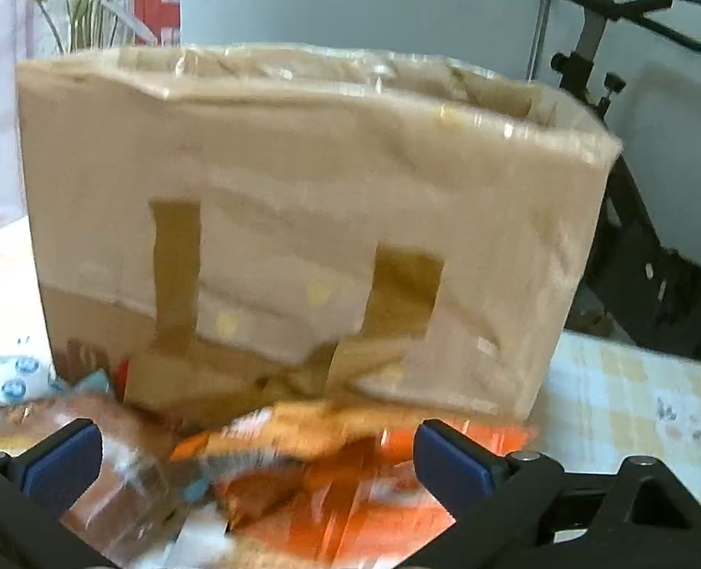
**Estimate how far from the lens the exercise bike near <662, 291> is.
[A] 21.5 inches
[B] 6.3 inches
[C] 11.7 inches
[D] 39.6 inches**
[D] 39.6 inches

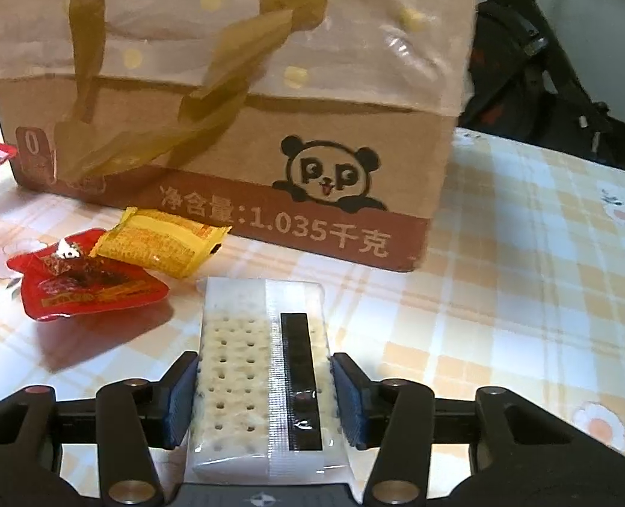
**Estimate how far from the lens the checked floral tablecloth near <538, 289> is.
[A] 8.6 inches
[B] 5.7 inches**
[A] 8.6 inches

